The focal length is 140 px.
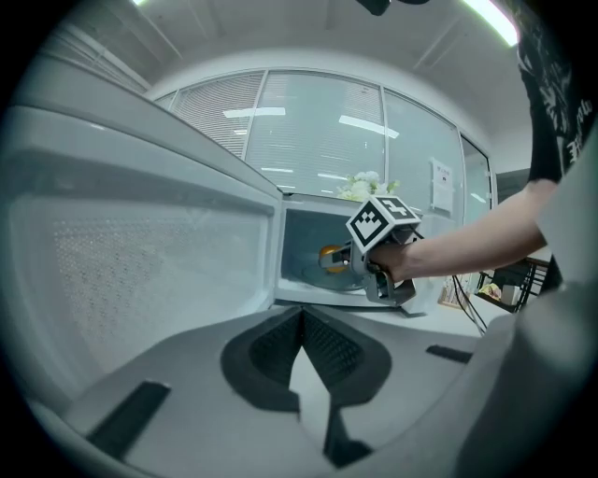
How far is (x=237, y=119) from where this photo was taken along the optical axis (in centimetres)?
90.2

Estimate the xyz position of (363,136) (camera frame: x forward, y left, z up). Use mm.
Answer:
(906, -491, 795)

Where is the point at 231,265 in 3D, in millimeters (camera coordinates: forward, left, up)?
(154, 80, -32)

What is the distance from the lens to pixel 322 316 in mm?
88

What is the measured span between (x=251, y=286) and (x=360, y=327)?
178 mm

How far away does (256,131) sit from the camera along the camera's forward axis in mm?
913

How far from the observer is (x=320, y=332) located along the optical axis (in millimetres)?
81

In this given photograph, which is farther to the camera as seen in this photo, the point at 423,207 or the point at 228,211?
the point at 423,207

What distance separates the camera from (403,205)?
0.623ft

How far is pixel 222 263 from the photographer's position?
13.9 centimetres

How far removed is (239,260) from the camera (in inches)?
6.72

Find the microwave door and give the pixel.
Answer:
(141, 252)

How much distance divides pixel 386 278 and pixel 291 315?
0.575 feet

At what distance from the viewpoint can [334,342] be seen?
0.069 m

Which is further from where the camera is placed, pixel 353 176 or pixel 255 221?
pixel 353 176

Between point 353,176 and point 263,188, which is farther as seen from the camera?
point 353,176

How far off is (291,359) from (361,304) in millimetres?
276

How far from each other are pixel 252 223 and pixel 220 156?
103 millimetres
